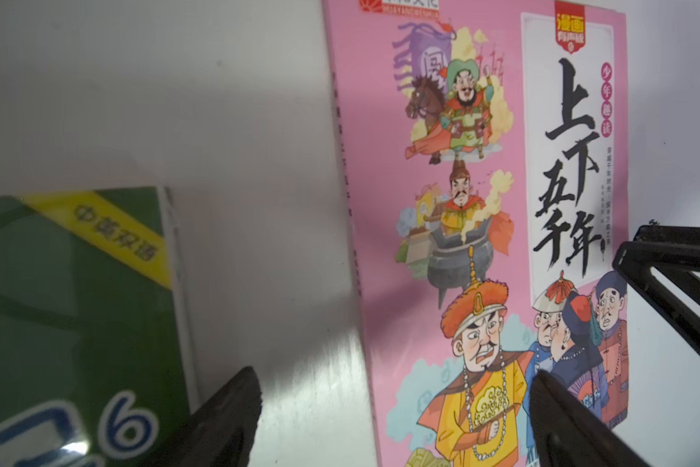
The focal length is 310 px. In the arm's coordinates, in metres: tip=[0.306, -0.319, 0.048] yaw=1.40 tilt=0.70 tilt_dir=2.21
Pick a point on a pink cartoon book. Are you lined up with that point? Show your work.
Pink cartoon book: at (481, 84)
Spot straight below the gripper: (365, 352)
Error right in the image ~ 0.051 m
Error up in the image ~ 0.100 m
Image right, in the arm's axes = (cos(yaw), sin(yaw)) = (cos(1.40), sin(1.40)) = (0.170, 0.985)
Image up, in the arm's axes = (-sin(yaw), cos(yaw)) = (-0.985, 0.170)
Move = error right * image right + error up * image up = 0.051 * (0.170, 0.985) + 0.100 * (-0.985, 0.170) = (-0.090, 0.067) m
Target = tip + move = (0.306, -0.319) + (-0.090, 0.067) = (0.216, -0.252) m
Length of the move = sqrt((-0.090)**2 + 0.067**2) = 0.112 m
Lined up (within 0.02 m)? 0.112 >= 0.02, so no
